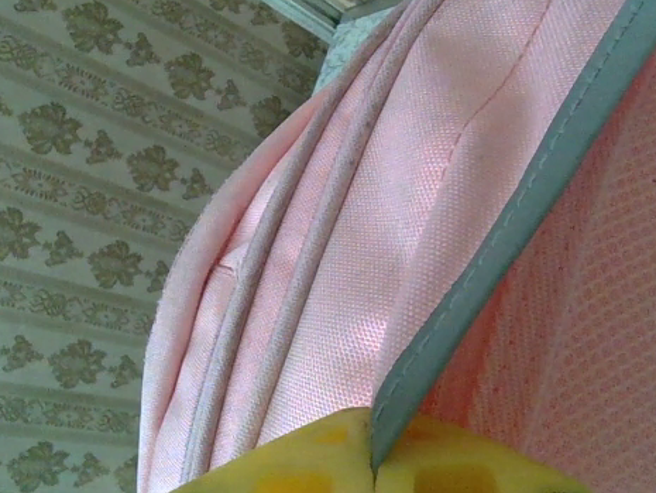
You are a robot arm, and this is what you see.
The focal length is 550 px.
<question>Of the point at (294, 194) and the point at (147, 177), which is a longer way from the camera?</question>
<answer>the point at (147, 177)</answer>
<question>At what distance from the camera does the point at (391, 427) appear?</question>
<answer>78 mm</answer>
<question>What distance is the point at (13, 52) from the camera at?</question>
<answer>675 mm</answer>
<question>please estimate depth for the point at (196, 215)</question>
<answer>823 mm</answer>
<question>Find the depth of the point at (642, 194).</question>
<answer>101 mm</answer>
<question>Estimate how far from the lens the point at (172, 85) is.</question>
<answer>777 mm</answer>
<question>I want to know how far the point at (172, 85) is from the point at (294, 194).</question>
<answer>692 mm</answer>
